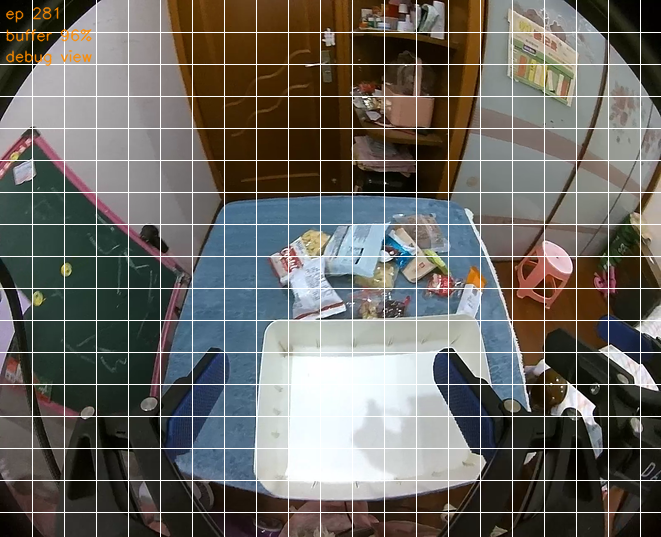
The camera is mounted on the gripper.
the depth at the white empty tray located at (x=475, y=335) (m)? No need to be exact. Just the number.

0.33

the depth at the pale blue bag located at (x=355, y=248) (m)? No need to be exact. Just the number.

0.47

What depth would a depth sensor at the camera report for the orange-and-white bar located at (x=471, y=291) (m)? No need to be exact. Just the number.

0.43

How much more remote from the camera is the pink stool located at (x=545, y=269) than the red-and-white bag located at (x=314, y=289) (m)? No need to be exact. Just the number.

0.55

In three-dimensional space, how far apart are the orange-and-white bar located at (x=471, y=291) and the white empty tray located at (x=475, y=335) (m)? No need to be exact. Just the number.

0.12

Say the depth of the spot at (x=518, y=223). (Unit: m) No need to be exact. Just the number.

1.08

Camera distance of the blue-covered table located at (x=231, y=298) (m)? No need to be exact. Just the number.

0.48

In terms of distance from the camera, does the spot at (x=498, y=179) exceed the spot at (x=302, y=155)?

no

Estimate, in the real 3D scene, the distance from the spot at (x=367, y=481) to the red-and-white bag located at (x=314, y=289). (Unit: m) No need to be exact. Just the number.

0.32

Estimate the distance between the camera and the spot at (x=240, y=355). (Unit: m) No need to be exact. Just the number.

0.41

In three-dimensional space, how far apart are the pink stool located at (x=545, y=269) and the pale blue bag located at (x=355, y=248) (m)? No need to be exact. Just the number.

1.21

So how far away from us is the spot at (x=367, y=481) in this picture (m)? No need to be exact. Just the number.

0.28

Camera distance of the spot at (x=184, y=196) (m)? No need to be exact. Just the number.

1.19

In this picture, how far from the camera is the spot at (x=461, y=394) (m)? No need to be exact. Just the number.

0.08

